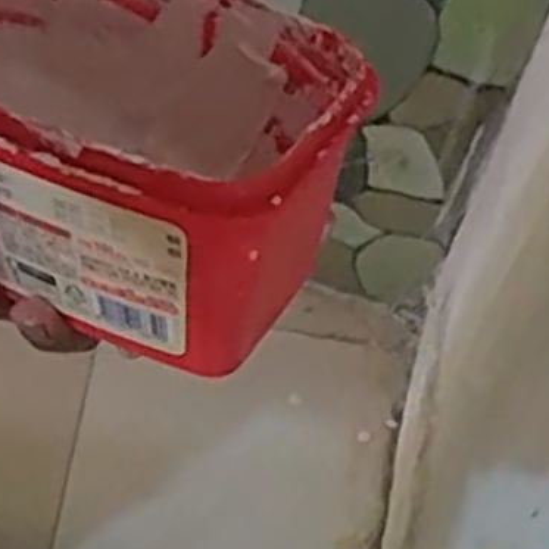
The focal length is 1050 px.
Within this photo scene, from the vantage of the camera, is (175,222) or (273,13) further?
(273,13)

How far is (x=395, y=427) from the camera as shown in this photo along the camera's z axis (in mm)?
1411

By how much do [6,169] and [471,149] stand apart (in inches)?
39.99

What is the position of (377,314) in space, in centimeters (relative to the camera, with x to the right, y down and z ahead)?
(14.8, 5.7, 151.6)

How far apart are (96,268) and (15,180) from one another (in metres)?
0.036

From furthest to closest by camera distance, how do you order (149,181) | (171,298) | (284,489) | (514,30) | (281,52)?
(284,489)
(514,30)
(281,52)
(171,298)
(149,181)

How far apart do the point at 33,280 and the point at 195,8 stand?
0.108 meters

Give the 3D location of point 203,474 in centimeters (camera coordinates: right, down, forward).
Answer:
(-9.8, 27.7, 144.2)

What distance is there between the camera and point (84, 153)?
28.8cm

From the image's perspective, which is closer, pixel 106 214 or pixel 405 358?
pixel 106 214

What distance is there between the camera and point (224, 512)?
55.48 inches

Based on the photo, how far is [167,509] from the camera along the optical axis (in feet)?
4.722

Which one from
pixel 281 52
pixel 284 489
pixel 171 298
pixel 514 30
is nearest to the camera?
pixel 171 298

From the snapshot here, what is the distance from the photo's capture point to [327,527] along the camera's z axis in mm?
1343

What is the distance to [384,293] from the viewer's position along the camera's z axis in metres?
1.523

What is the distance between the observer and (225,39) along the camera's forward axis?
361mm

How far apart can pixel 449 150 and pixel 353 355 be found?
13.84 inches

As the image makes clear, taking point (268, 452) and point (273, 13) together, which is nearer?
point (273, 13)

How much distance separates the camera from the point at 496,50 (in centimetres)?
114.1

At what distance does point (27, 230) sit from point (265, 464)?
1115mm

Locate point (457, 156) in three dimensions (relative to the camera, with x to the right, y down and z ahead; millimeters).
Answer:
(220, -142, 1280)

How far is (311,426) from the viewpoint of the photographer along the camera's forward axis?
1.407 m

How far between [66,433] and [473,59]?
68.1 cm
